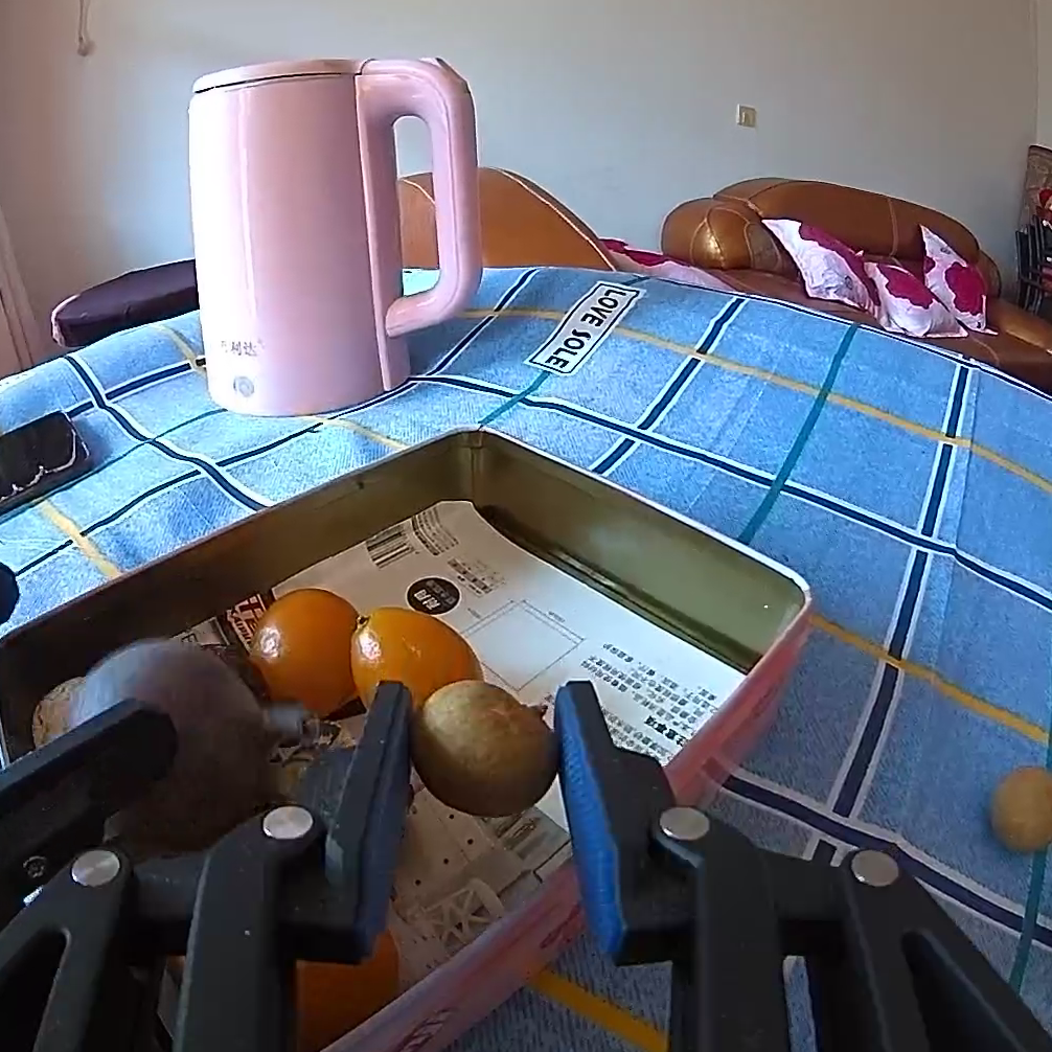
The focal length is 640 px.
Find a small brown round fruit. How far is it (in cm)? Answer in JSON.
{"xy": [484, 751], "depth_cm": 10.4}
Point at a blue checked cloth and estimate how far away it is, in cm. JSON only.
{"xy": [1025, 590], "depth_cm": 20.7}
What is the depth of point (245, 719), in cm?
14.4
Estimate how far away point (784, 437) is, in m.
0.30
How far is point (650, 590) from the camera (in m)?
0.22
